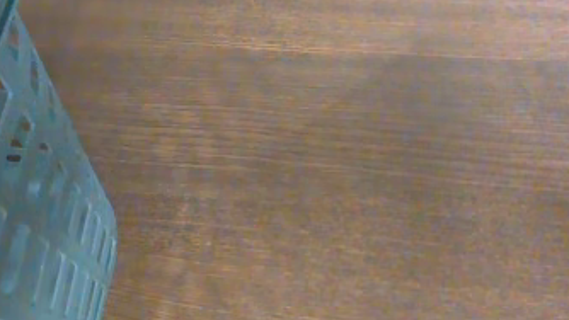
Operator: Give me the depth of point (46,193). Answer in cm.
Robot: 22.8 cm
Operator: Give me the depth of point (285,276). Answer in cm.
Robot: 38.4 cm
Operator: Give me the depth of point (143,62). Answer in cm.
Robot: 46.1 cm
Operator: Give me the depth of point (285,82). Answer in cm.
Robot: 44.8 cm
